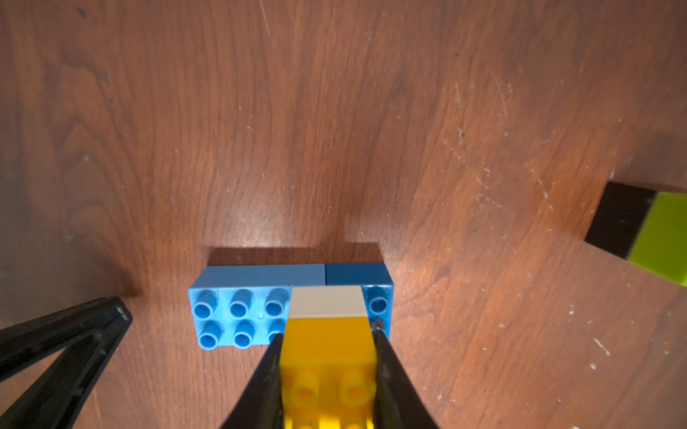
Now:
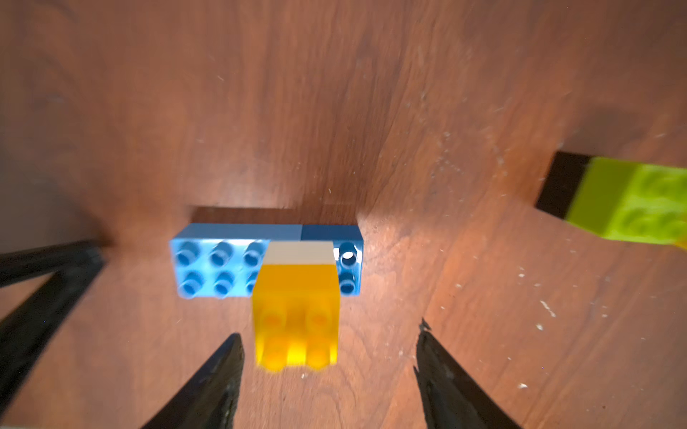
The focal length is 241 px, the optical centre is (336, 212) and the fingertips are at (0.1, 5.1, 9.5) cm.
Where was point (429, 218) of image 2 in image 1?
[469, 258]
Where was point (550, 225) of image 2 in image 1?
[602, 259]
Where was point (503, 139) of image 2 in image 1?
[549, 172]
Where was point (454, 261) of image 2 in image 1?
[497, 300]
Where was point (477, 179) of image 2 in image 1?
[521, 215]
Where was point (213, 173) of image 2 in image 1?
[241, 221]
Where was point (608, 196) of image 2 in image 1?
[680, 237]
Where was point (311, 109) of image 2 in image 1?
[343, 153]
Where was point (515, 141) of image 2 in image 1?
[561, 173]
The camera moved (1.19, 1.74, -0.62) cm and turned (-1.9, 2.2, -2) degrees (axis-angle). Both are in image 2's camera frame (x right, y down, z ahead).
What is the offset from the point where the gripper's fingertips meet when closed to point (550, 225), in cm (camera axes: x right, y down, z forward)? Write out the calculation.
In image 1: (602, 259)
Lens distortion: small, but non-square pixels can throw off triangulation
Depth by eye ~ 14.8 cm
Right of the camera = (x - centre x) * depth / focal length = (550 - 336) * 14.8 / 241 = 13.1 cm
Down from the camera = (y - centre y) * depth / focal length = (225 - 212) * 14.8 / 241 = 0.8 cm
Offset = (right, down, depth) - fingertips = (13.1, 0.8, 14.8) - (0.1, 5.1, 9.5) = (13.0, -4.3, 5.3) cm
Between the fingers? no
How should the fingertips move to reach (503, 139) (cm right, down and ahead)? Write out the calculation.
In image 1: (549, 172)
Lens distortion: small
Without the rotation = (549, 172) rotated by (1.9, -2.2, 2) degrees = (535, 172)
Disparity in y = 172 - 139 = 33 px
Pixels from centre = 172 - 212 = -40 px
Depth = (focal length * move down - pixels from centre * move ahead) / disparity = (241 * 1.74 - (-40) * (-0.62)) / 33 = (419.34 - 24.8) / 33 = 394.54 / 33 = 12.0 cm
Right of the camera ~ 8.4 cm
Down from the camera ~ -3.4 cm
Offset = (right, down, depth) - fingertips = (8.4, -3.4, 12.0) - (0.1, 5.1, 9.5) = (8.3, -8.5, 2.5) cm
Between the fingers? no
